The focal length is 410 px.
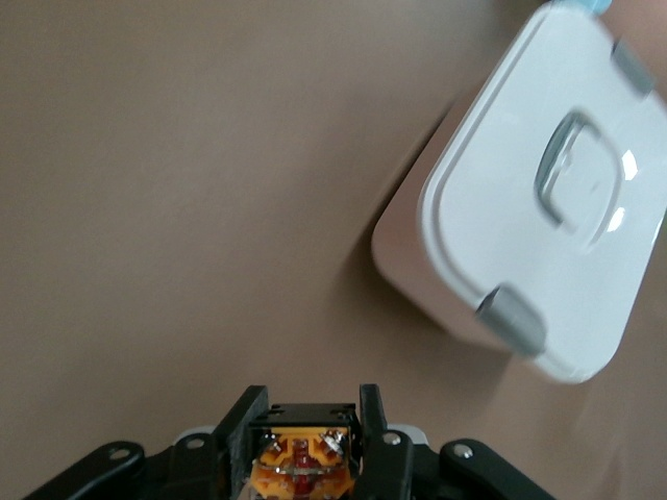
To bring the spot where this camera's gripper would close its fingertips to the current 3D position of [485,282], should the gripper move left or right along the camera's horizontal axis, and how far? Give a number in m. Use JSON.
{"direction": "right", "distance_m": 0.124}

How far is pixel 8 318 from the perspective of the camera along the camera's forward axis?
12.07 inches

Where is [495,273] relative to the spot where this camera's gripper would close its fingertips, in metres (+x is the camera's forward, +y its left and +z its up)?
(0.149, -0.134, 0.048)

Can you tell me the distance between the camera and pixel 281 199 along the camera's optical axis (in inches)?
16.28

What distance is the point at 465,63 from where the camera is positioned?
545 mm

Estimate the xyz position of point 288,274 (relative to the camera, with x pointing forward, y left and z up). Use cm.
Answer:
(40.7, 4.9, -2.0)

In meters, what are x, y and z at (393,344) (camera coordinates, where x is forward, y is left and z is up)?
(0.449, -0.063, -0.100)

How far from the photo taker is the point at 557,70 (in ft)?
1.206

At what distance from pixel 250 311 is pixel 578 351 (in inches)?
11.56

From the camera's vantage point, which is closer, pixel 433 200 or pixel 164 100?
pixel 433 200

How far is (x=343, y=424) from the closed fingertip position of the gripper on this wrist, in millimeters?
34

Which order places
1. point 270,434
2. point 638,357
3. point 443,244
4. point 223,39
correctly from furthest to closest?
point 638,357
point 223,39
point 443,244
point 270,434

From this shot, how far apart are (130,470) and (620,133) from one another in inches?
18.84

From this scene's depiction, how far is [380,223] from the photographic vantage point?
44.2 centimetres

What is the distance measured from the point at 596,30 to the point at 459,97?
0.168m

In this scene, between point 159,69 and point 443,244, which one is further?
point 159,69

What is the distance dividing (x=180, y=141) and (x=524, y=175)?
309 mm

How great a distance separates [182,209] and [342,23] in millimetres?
288

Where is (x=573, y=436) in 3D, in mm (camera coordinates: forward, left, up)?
(555, -328, -253)

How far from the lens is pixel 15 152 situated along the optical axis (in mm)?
321

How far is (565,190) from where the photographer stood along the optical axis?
35.4cm

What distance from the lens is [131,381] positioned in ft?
1.104

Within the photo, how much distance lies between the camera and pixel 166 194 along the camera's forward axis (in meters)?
0.366

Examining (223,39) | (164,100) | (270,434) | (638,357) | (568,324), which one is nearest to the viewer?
(270,434)

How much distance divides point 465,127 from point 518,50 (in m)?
0.106

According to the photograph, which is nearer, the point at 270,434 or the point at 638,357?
the point at 270,434

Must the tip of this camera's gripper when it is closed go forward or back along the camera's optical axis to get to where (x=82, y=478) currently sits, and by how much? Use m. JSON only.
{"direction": "back", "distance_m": 0.065}
